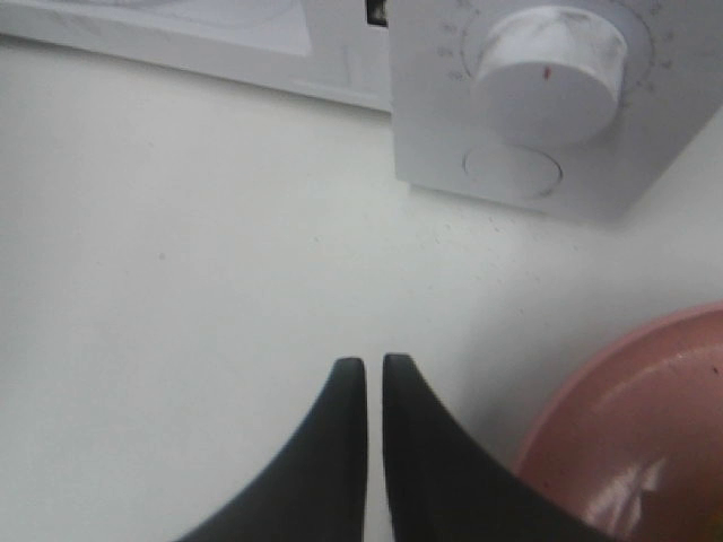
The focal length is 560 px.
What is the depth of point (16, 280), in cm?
24.8
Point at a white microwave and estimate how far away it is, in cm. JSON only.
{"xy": [550, 106], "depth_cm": 13.9}
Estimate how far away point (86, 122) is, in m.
0.272
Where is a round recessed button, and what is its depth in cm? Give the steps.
Position in the image: (511, 172)
Edge pixels: (463, 162), (559, 182)
Size in the image = √((559 − 463)² + (182 − 162)²) = 98 px
True size ≈ 3.5 cm
Distance from the camera = focal length × true size / size in the image = 560 × 3.5 / 98 = 20.0 cm
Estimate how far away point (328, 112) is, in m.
0.266
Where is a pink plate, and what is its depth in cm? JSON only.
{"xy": [624, 448], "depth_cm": 20.1}
